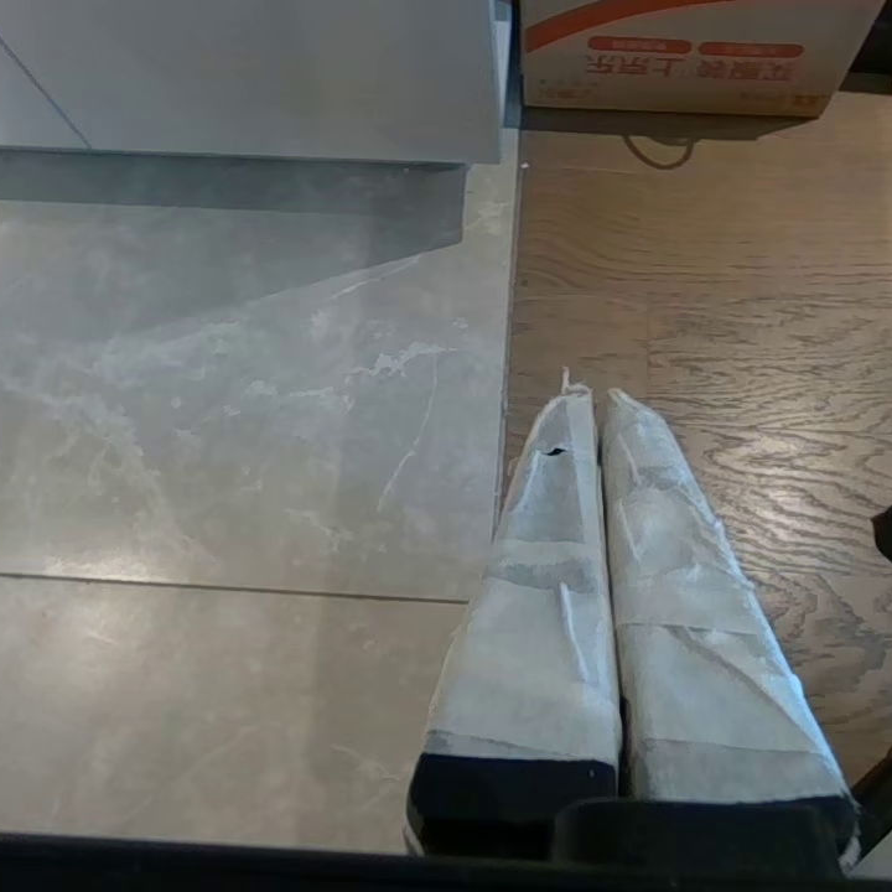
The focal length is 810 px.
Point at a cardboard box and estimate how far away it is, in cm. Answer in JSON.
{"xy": [730, 57], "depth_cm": 73.6}
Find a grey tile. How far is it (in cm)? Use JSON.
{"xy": [179, 398], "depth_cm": 73.7}
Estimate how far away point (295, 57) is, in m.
0.57
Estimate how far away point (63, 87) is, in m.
0.61
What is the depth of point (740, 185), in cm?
79.5
